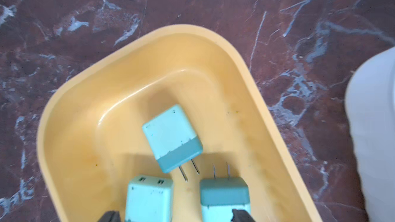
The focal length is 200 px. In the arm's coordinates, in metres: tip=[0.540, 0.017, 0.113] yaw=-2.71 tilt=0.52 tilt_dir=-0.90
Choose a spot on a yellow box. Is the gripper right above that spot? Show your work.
Yellow box: at (65, 104)
Spot straight below the gripper: (189, 167)
Offset right in the image ≈ -0.093 m
Offset up in the image ≈ 0.056 m
Image right, in the arm's axes = (cos(yaw), sin(yaw)) = (cos(-2.71), sin(-2.71)) = (-0.908, -0.418)
Image up, in the arm's axes = (-sin(yaw), cos(yaw)) = (0.418, -0.908)
Move = offset right × image right + offset up × image up = -0.093 × (-0.908, -0.418) + 0.056 × (0.418, -0.908) = (0.108, -0.012) m
Goal = tip + move = (0.540, 0.017) + (0.108, -0.012) = (0.648, 0.005) m
Distance to move = √(0.108² + (-0.012)²) = 0.109 m
Lined up (within 0.02 m)? 0.109 ≥ 0.02, so no
